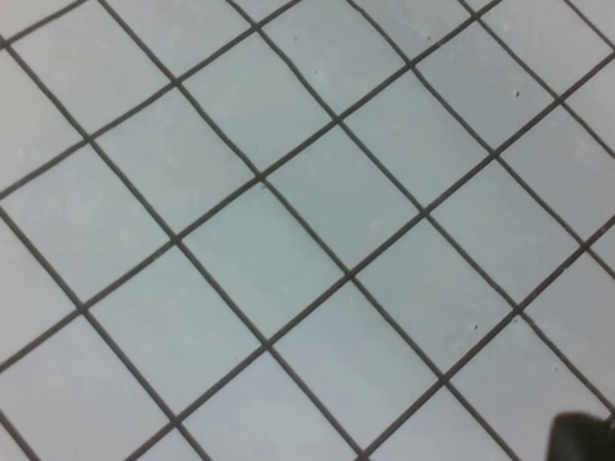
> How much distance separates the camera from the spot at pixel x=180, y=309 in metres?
0.281
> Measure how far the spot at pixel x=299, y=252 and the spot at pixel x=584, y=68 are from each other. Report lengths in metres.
0.148
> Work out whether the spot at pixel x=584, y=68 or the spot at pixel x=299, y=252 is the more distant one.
spot at pixel x=584, y=68
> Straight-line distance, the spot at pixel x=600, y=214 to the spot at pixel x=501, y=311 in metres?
0.059
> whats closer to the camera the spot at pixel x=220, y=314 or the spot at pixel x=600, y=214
spot at pixel x=220, y=314
